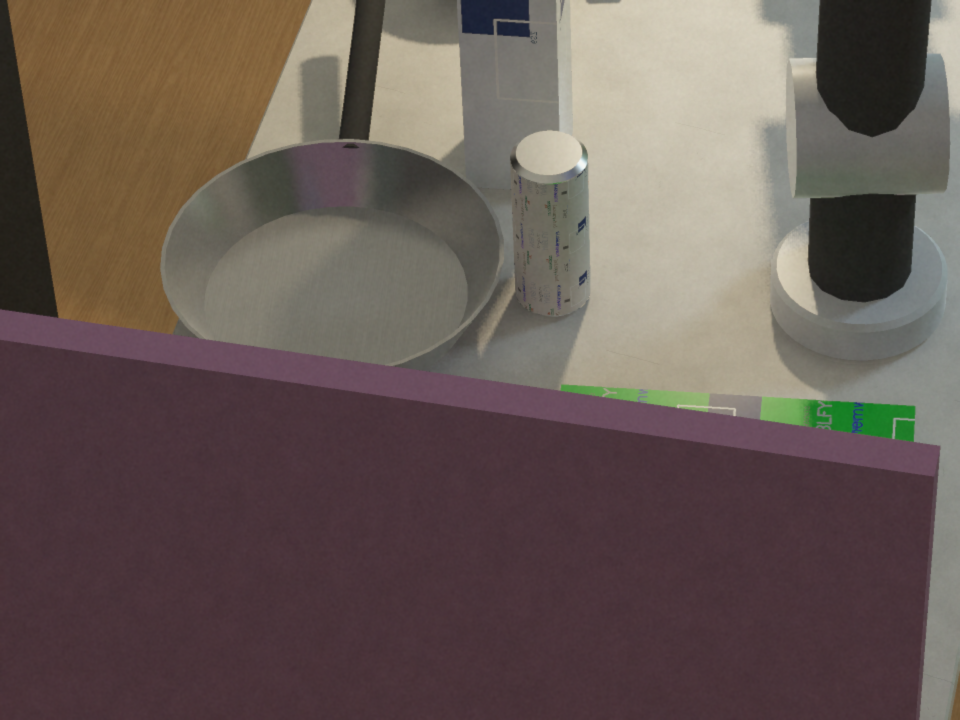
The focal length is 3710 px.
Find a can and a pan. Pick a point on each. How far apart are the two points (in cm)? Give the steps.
Can: pixel (551, 223), depth ≈ 253.0 cm
Pan: pixel (337, 242), depth ≈ 265.4 cm
Gap across the image ≈ 15.1 cm
Depth gap = 265.4 - 253.0 = 12.4 cm
Straight-line distance = sqrt(gap across the image^2 + depth gap^2) = sqrt(15.1^2 + 12.4^2) = 19.5 cm
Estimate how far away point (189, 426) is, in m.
1.814
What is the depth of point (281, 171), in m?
2.668
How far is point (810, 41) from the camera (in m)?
2.797
